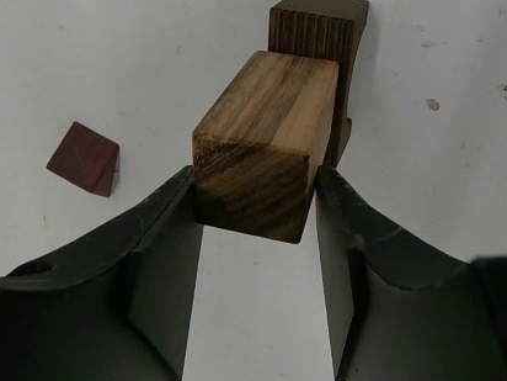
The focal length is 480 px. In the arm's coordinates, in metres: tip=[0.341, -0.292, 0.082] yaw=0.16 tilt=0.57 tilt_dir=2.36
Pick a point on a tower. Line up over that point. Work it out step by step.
Tower: pixel (316, 25)
Where the gripper would land: (257, 176)
Error right in the image ≈ 0.007 m
Error up in the image ≈ 0.039 m
Image right, in the arm's axes = (cos(yaw), sin(yaw)) = (cos(0.16), sin(0.16)) = (0.987, 0.159)
Image up, in the arm's axes = (-sin(yaw), cos(yaw)) = (-0.159, 0.987)
Move = error right × image right + error up × image up = 0.007 × (0.987, 0.159) + 0.039 × (-0.159, 0.987) = (0.001, 0.040) m
New position = tip + move = (0.341, -0.292) + (0.001, 0.040) = (0.342, -0.252) m
Distance to move = √(0.001² + 0.040²) = 0.040 m
Lined up before the move (within 0.02 m)? 0.040 ≥ 0.02, so no
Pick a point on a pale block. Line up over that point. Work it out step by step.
Pale block: pixel (259, 136)
Where the gripper would land: (257, 176)
Error right in the image ≈ 0.010 m
Error up in the image ≈ 0.025 m
Image right, in the arm's axes = (cos(yaw), sin(yaw)) = (cos(0.16), sin(0.16)) = (0.987, 0.159)
Image up, in the arm's axes = (-sin(yaw), cos(yaw)) = (-0.159, 0.987)
Move = error right × image right + error up × image up = 0.010 × (0.987, 0.159) + 0.025 × (-0.159, 0.987) = (0.006, 0.026) m
New position = tip + move = (0.341, -0.292) + (0.006, 0.026) = (0.347, -0.266) m
Distance to move = √(0.006² + 0.026²) = 0.027 m
Lined up before the move (within 0.02 m)? 0.027 ≥ 0.02, so no
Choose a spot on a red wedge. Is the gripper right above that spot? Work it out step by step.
Red wedge: pixel (83, 157)
Where the gripper would land: (257, 176)
Error right in the image ≈ -0.126 m
Error up in the image ≈ -0.046 m (measured parallel to the ground, though from here the point appears above the landing spot)
Image right, in the arm's axes = (cos(yaw), sin(yaw)) = (cos(0.16), sin(0.16)) = (0.987, 0.159)
Image up, in the arm's axes = (-sin(yaw), cos(yaw)) = (-0.159, 0.987)
Move = error right × image right + error up × image up = -0.126 × (0.987, 0.159) + (-0.046) × (-0.159, 0.987) = (-0.117, -0.065) m
New position = tip + move = (0.341, -0.292) + (-0.117, -0.065) = (0.224, -0.357) m
Distance to move = √((-0.117)² + (-0.065)²) = 0.134 m
Lined up (within 0.02 m)? 0.134 ≥ 0.02, so no
